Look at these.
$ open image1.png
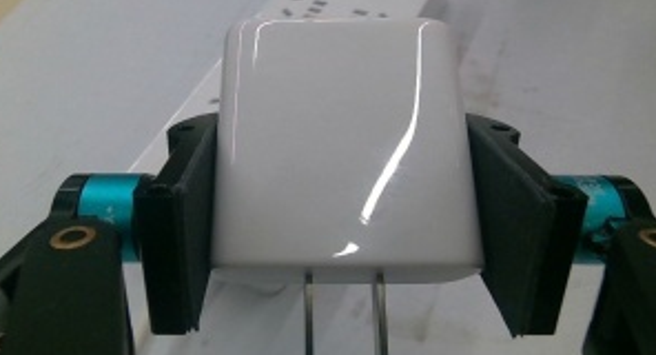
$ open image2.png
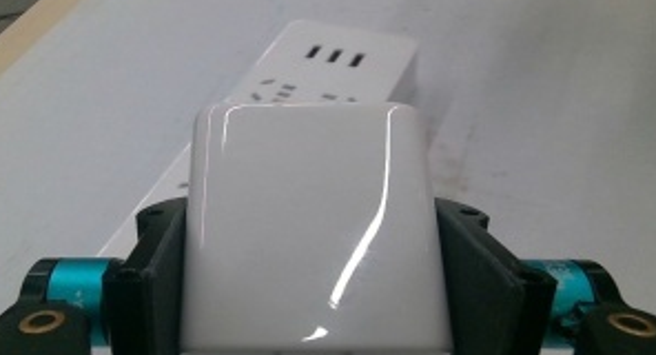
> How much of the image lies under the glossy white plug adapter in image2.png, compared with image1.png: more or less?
less
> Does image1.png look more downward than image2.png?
yes
